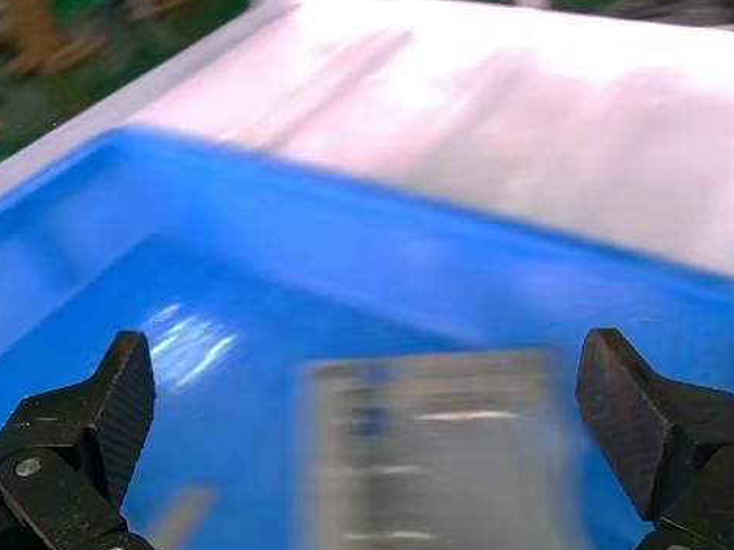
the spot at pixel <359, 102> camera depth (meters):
0.60
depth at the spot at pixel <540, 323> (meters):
0.32
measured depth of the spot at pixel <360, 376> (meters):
0.33
